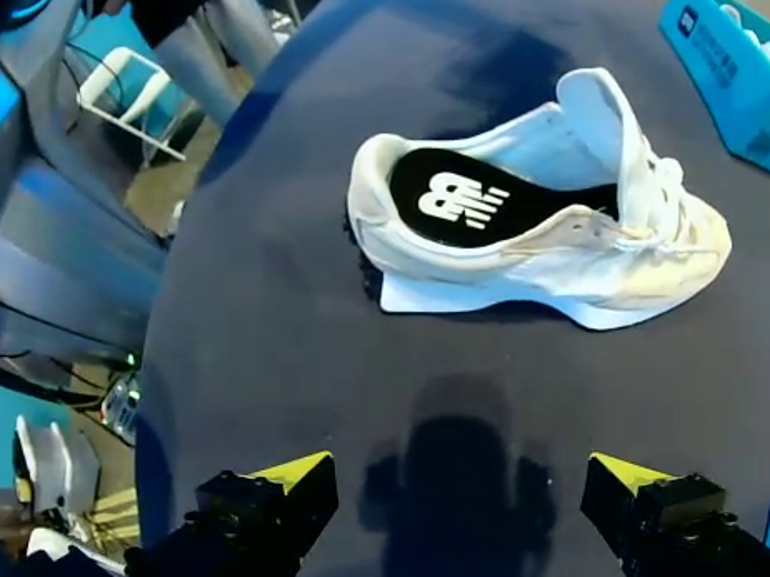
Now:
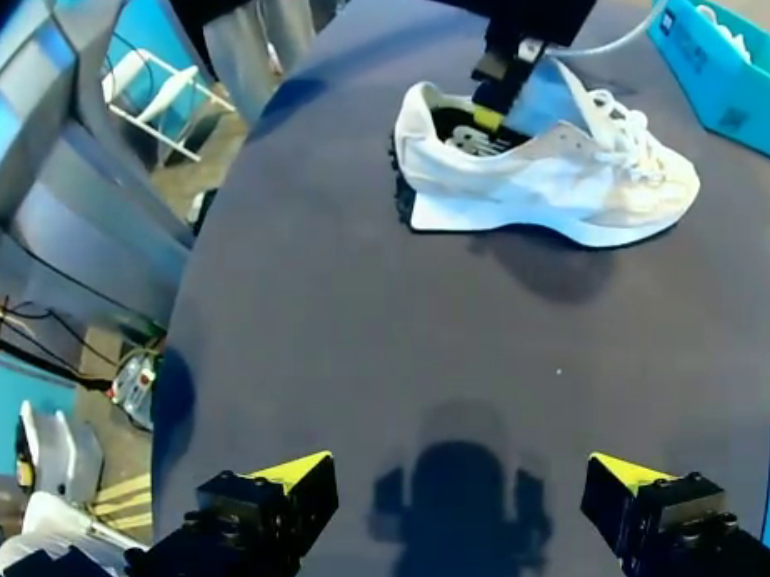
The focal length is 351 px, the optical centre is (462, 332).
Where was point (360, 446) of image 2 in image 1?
[341, 552]
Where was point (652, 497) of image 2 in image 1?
on the gripper
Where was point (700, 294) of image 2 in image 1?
[717, 375]
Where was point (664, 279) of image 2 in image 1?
[679, 362]
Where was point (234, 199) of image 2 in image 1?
[190, 249]
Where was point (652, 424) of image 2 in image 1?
hidden
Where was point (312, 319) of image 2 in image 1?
[278, 416]
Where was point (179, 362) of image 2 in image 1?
[152, 444]
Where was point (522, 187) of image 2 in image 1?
[516, 280]
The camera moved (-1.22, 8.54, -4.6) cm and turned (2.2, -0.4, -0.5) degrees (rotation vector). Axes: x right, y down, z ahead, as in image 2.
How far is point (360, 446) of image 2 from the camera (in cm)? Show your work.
In image 1: (341, 552)
Lens distortion: too large to triangulate
Estimated depth: about 25.6 cm
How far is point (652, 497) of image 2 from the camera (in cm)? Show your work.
In image 1: it moves with the camera, so can't triangulate
Estimated depth: about 7.6 cm
